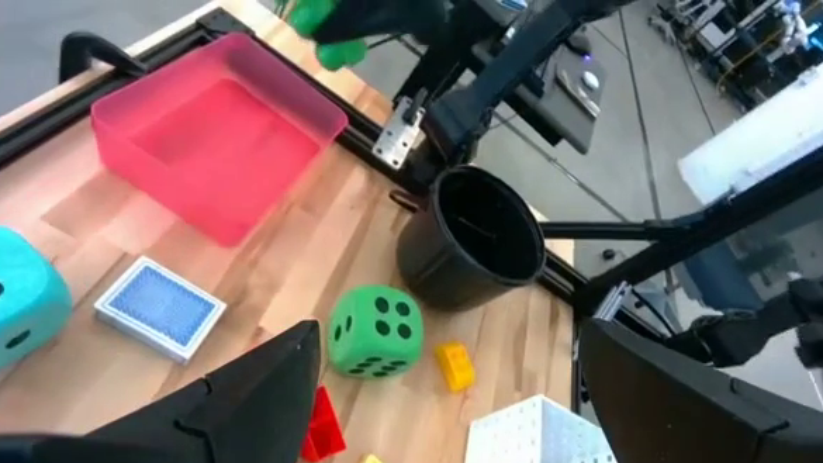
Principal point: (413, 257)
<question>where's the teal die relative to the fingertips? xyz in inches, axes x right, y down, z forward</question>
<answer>(-11.2, 0.5, 7.6)</answer>
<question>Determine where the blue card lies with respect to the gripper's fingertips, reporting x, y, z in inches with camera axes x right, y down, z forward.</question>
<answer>(-9.5, 1.0, 12.1)</answer>
